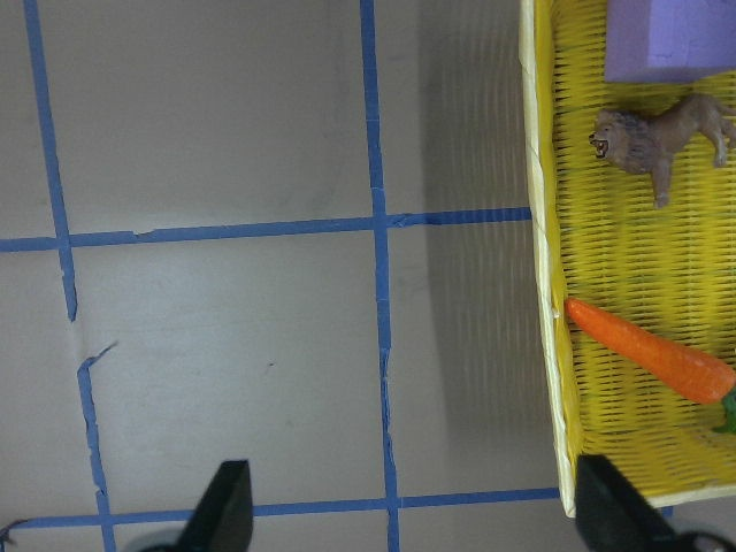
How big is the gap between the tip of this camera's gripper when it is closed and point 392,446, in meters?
0.291

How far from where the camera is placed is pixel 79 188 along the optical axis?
1.312 ft

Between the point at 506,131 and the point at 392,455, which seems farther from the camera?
the point at 392,455

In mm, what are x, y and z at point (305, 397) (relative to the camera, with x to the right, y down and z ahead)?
(-52, 97, 431)

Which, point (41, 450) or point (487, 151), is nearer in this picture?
point (487, 151)

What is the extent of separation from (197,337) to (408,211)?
0.193m

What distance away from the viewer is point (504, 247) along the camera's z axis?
411 mm

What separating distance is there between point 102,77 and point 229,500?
0.365 m

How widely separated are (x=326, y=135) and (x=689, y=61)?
0.240m

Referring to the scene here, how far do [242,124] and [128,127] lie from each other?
0.275 feet

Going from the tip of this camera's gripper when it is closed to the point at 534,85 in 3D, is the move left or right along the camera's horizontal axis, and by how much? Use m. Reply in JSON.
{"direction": "right", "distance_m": 0.089}

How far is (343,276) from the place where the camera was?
0.414 metres

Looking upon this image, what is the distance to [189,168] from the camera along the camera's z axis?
39.8 cm

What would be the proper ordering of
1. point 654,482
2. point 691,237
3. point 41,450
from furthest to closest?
1. point 41,450
2. point 691,237
3. point 654,482

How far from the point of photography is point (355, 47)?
1.258ft

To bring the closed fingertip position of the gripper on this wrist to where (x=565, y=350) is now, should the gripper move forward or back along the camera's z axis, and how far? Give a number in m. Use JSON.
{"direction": "forward", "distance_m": 0.221}

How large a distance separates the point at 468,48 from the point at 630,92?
0.399ft

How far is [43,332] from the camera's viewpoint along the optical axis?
420 mm

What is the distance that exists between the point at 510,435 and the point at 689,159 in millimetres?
253

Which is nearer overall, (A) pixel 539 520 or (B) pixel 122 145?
(B) pixel 122 145

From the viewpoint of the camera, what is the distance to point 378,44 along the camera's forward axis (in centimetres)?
38.3

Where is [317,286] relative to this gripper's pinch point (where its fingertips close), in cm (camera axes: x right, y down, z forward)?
(-5.2, -5.1, 25.4)

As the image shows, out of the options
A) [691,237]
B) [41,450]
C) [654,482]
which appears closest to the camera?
[654,482]

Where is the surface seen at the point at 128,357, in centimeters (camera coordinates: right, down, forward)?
(-19.2, 6.3, 42.4)

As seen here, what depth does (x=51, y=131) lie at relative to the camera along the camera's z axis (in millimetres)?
392

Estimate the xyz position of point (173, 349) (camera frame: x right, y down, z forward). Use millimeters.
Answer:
(-156, 57, 423)

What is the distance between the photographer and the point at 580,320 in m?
0.387
